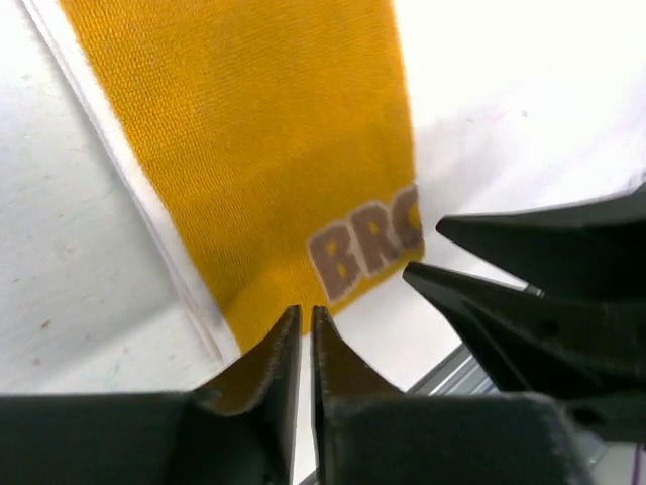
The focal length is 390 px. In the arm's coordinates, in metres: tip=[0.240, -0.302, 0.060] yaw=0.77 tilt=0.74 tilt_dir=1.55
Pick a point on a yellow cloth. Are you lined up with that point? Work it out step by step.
Yellow cloth: at (260, 110)
Going straight down, the gripper lands at: (267, 277)
Offset right in the picture ≈ 0.001 m
Offset up in the picture ≈ 0.070 m
Picture right, in the arm's axes = (cos(yaw), sin(yaw)) = (cos(0.77), sin(0.77)) = (0.718, 0.696)
Picture up, in the arm's axes = (-sin(yaw), cos(yaw)) = (-0.696, 0.718)
Move = offset right × picture right + offset up × picture up = 0.001 × (0.718, 0.696) + 0.070 × (-0.696, 0.718) = (-0.048, 0.051) m
Target = tip + move = (0.240, -0.302) + (-0.048, 0.051) = (0.192, -0.251) m
Length of the move = √((-0.048)² + 0.051²) = 0.070 m
Lined up (within 0.02 m)? 0.070 ≥ 0.02, so no
